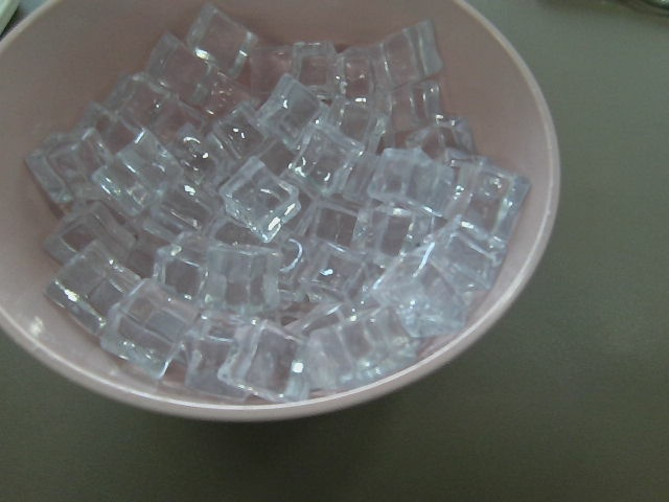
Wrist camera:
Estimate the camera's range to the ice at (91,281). 0.178 meters.
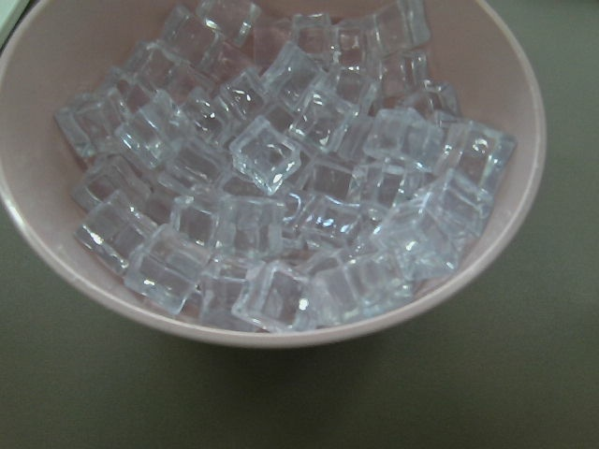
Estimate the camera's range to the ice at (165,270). 0.167 meters.
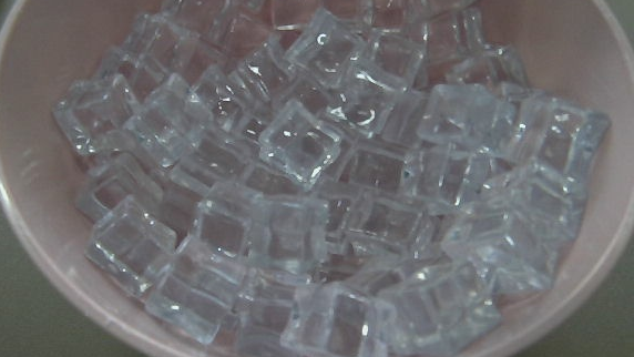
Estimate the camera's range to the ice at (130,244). 0.172 meters.
